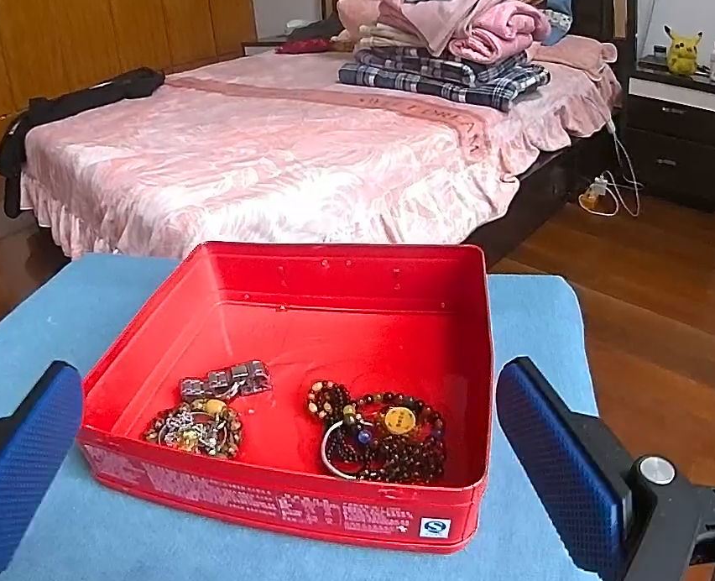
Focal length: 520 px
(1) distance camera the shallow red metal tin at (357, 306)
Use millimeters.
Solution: Approx. 453 millimeters.
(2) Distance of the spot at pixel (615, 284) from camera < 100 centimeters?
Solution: No.
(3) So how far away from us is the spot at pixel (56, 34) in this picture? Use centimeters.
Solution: Approx. 247.6 centimeters.
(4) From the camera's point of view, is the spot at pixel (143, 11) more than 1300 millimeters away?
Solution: Yes.
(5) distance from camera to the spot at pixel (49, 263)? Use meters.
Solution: Approx. 1.743 meters.
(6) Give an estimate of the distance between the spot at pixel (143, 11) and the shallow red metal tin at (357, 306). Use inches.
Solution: Approx. 130.5 inches.
